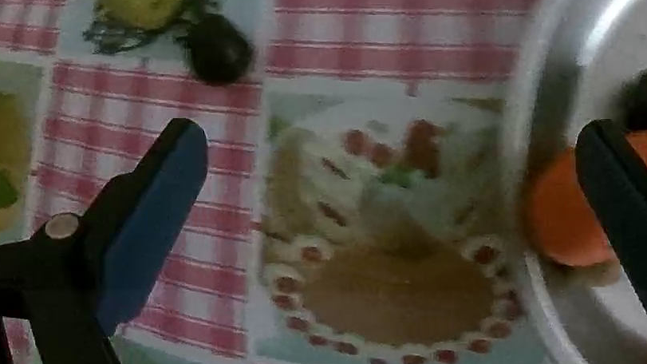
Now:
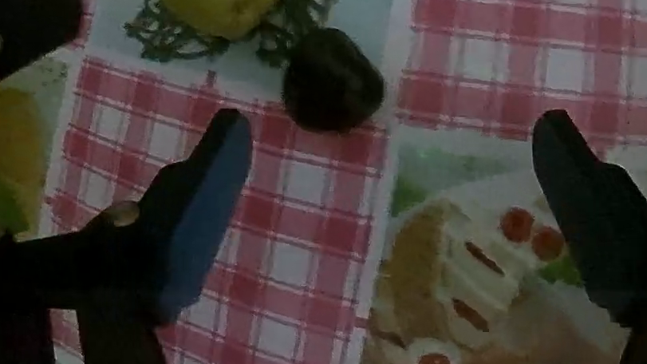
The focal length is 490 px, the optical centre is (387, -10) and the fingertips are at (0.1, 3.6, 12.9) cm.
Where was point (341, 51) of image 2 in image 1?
[222, 26]
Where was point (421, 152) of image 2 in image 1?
[285, 95]
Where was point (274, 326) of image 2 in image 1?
[196, 237]
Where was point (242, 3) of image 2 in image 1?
[158, 3]
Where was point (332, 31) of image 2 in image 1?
[216, 15]
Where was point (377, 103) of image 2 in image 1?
[253, 64]
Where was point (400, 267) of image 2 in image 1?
[278, 180]
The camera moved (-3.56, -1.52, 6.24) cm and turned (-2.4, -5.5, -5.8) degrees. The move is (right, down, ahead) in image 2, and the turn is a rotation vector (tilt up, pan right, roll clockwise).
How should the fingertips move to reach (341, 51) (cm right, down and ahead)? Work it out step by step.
Same point in image 1: (222, 26)
Lens distortion: too large to triangulate
Estimated depth ≈ 12.7 cm
Right of the camera = (x − centre x) × depth ÷ focal length = (341 − 387) × 12.7 ÷ 490 = -1.2 cm
Down from the camera = (y − centre y) × depth ÷ focal length = (51 − (-10)) × 12.7 ÷ 490 = 1.6 cm
Offset = (right, down, depth) − fingertips = (-1.2, 1.6, 12.7) − (0.1, 3.6, 12.9) = (-1.3, -2.0, -0.2) cm
Between the fingers? no
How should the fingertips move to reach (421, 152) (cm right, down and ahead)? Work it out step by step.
Same point in image 1: (285, 95)
Lens distortion: small
Corrected for the turn = (285, 95) rotated by (2.4, 5.5, 5.8) degrees = (325, 64)
Shift in x = 325 − 421 = -96 px
Pixels from centre = 325 − 387 = -62 px
Depth = (focal length × move right − pixels from centre × move ahead) ÷ shift = (490 × (-3.56) − (-62) × 6.24) ÷ (-96) = (-1744.4 − (-386.88)) ÷ (-96) = -1357.52 ÷ (-96) = 14.1 cm
Right of the camera ≈ 1.0 cm
Down from the camera ≈ 4.9 cm
Offset = (right, down, depth) − fingertips = (1.0, 4.9, 14.1) − (0.1, 3.6, 12.9) = (0.9, 1.3, 1.2) cm
Between the fingers? maybe
